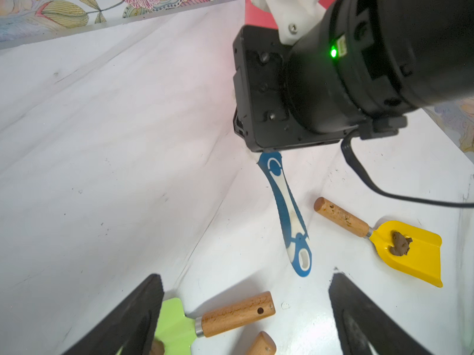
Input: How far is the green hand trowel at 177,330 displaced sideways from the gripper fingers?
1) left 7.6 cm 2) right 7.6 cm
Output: 1
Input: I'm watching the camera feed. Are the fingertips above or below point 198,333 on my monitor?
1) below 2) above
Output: 2
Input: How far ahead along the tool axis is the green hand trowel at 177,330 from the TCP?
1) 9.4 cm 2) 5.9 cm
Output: 2
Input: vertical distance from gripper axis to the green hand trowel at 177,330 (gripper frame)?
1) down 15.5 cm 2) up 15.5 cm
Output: 1
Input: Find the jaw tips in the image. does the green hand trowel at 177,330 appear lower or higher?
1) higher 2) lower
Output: 2
